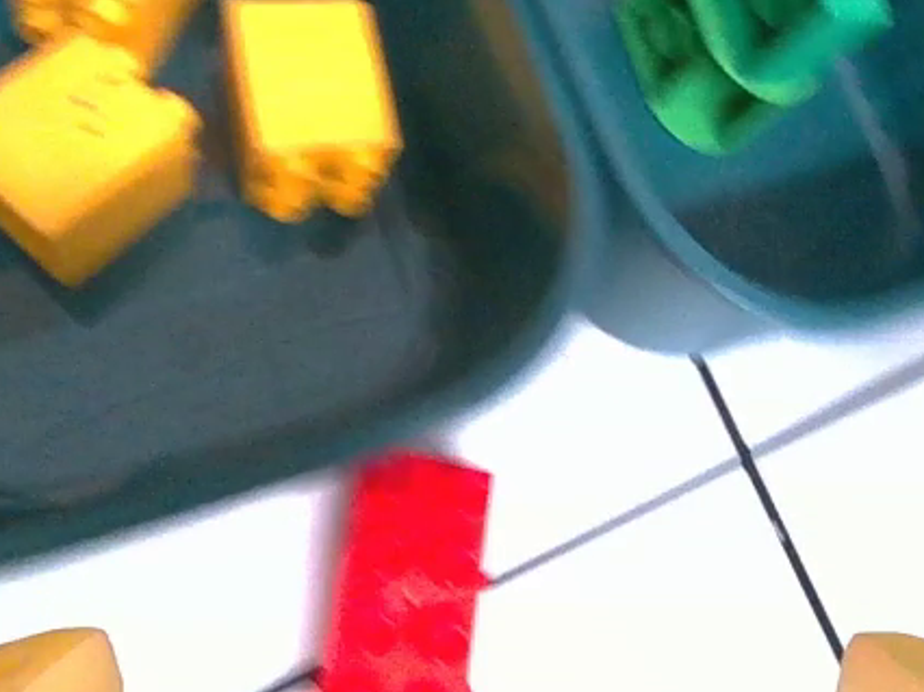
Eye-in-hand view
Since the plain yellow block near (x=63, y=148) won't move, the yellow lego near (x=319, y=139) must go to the left in the image to meet it.
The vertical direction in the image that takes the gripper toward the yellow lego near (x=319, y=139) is up.
